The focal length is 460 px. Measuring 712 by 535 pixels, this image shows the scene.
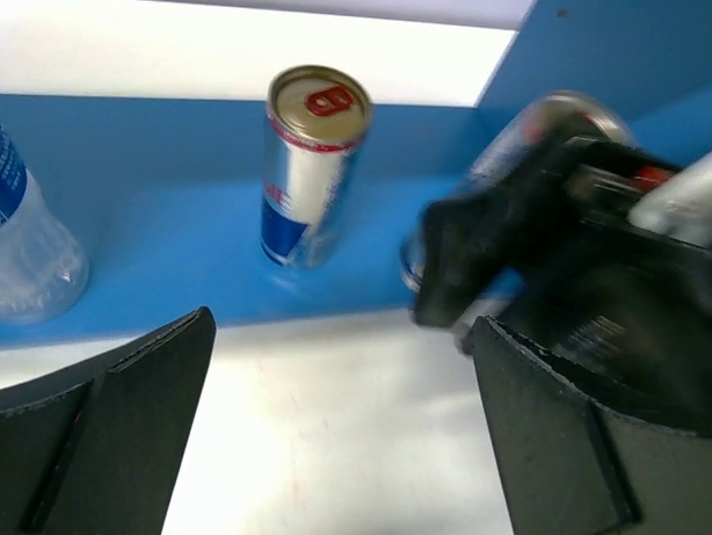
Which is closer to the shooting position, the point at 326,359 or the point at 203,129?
the point at 326,359

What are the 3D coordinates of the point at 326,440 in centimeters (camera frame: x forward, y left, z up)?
(28.9, 1.9, -11.0)

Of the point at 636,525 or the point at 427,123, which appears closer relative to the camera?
the point at 636,525

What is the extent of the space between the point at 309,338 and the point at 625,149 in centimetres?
23.2

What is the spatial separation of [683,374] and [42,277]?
0.943 ft

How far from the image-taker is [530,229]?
150 millimetres

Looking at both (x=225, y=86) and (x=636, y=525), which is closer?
(x=636, y=525)

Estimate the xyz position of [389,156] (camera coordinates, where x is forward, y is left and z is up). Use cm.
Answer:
(39.9, -2.9, 9.8)

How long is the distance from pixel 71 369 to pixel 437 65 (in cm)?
47.1

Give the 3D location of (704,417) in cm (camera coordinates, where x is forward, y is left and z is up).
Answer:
(7.1, -5.6, -2.4)

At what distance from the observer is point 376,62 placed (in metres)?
0.459

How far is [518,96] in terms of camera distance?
0.379m

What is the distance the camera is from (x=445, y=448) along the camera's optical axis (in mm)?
303

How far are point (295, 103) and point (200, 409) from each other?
19.1 centimetres

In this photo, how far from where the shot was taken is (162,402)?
113mm

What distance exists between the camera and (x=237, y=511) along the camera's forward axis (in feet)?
0.857

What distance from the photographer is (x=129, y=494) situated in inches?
3.83

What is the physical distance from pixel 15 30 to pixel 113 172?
0.563ft

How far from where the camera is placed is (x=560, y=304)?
0.151m

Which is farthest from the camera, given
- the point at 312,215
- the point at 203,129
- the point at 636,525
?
the point at 203,129

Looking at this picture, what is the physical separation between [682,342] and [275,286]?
0.811 ft

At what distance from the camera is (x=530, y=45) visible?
1.182ft

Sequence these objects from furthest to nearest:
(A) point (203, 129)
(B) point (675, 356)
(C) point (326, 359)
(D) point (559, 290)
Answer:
(A) point (203, 129) > (C) point (326, 359) > (D) point (559, 290) > (B) point (675, 356)
